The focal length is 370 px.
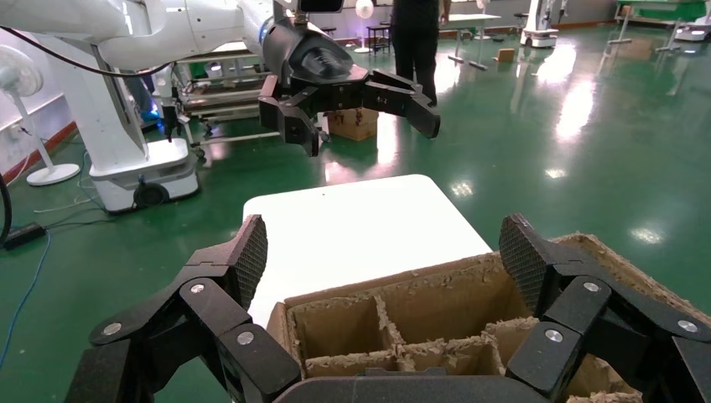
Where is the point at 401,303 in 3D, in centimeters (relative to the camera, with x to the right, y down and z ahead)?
(4.8, 10.9, 40.8)

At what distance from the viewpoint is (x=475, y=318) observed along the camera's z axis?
17.68 inches

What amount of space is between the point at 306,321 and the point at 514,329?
20.9 cm

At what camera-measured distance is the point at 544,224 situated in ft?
7.161

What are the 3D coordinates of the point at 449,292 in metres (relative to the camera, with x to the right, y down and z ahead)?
(0.105, 0.100, 0.420)

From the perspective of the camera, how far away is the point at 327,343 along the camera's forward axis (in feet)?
1.320

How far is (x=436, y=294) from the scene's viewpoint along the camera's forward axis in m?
0.415

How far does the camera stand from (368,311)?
1.293ft

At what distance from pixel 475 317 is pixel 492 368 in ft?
0.388

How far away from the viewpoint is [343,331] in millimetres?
401

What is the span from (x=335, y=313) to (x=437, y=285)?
11.7cm

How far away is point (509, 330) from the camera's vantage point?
0.354 meters

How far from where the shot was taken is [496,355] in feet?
1.084

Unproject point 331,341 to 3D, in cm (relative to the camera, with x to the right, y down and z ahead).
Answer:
(-2.9, 14.9, 40.2)

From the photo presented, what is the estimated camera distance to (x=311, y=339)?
0.393 metres
